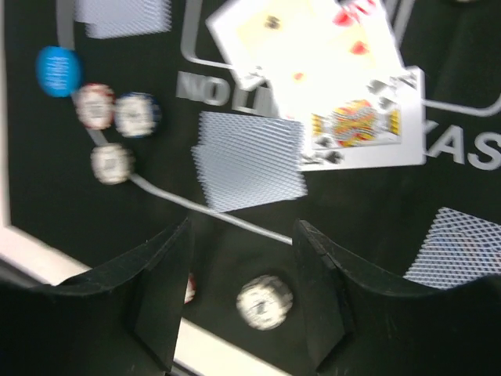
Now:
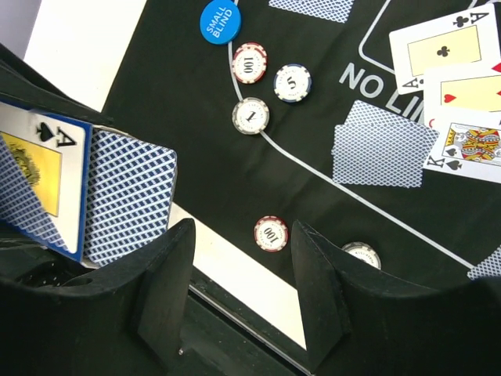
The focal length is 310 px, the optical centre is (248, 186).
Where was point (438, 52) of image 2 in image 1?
[267, 25]
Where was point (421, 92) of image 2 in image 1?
[264, 79]
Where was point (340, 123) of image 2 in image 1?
[194, 143]
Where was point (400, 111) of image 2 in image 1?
[250, 110]
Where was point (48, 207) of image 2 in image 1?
out of view
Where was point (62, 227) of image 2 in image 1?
out of view
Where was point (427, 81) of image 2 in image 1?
[265, 64]
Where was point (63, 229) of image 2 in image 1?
out of view
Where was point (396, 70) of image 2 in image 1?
[231, 63]
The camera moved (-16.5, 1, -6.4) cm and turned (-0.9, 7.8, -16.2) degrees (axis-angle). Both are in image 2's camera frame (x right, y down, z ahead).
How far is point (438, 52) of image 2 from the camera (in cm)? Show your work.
Same point in image 1: (267, 25)
Lens distortion: small
Corrected for the turn = (267, 25) rotated by (0.9, -7.8, 16.2) degrees = (270, 26)
Parallax in x = 270 - 438 = -168 px
Pixels from centre = 270 - 248 = 22 px
Depth = (focal length · move right - pixels from centre · move ahead) / parallax = (310 · (-16.5) - 22 · (-6.4)) / (-168) = (-5115 - (-140.8)) / (-168) = -4974.2 / (-168) = 29.6 cm
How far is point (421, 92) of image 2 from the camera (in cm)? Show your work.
Same point in image 1: (264, 79)
Lens distortion: small
Corrected for the turn = (264, 79) rotated by (0.9, -7.8, 16.2) degrees = (252, 77)
Parallax in x = 252 - 421 = -169 px
Pixels from centre = 252 - 248 = 4 px
Depth = (focal length · move right - pixels from centre · move ahead) / parallax = (310 · (-16.5) - 4 · (-6.4)) / (-169) = (-5115 - (-25.6)) / (-169) = -5089.4 / (-169) = 30.1 cm
